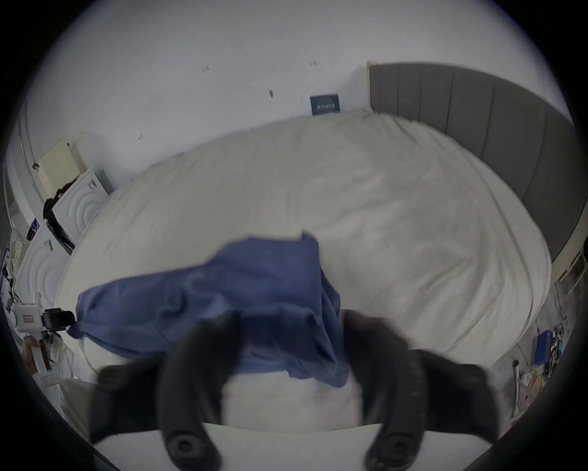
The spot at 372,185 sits 30 centimeters from the camera.
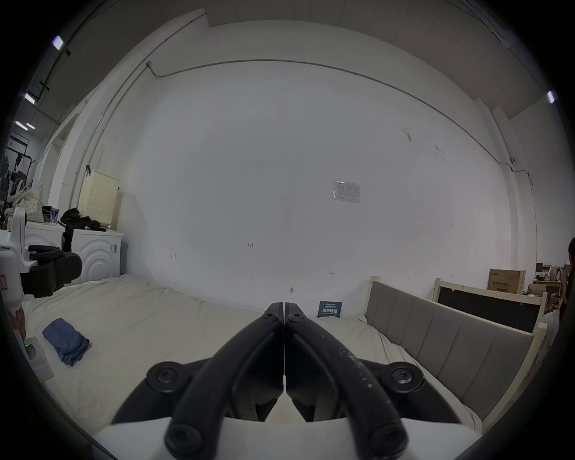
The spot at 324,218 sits 125 centimeters from the camera.
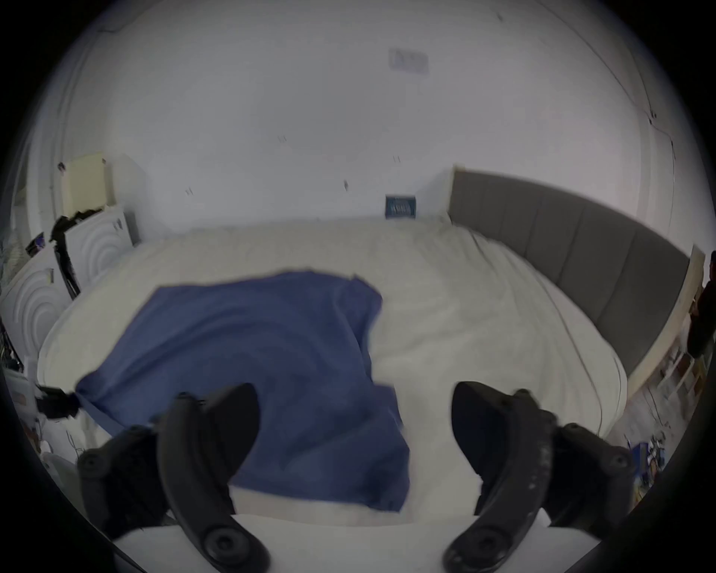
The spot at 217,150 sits 86 centimeters from the camera.
